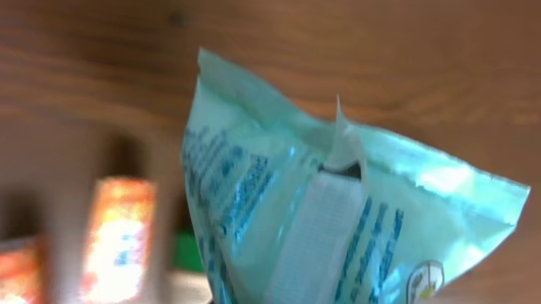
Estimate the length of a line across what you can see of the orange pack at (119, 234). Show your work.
Physical size ~ 7.6 cm
Endpoints: (110, 302), (127, 178)
Size in the image = sqrt((127 - 110)**2 + (302 - 178)**2) = 125 px
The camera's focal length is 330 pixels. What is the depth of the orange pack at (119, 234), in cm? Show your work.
Distance from the camera = focal length * physical size / size in the image = 330 * 7.6 / 125 = 20.1 cm
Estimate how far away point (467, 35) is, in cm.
43.6
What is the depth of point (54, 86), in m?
0.223
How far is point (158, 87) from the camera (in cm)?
25.4
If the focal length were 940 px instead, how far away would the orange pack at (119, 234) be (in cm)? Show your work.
Distance from the camera = focal length * physical size / size in the image = 940 * 7.6 / 125 = 57.2 cm
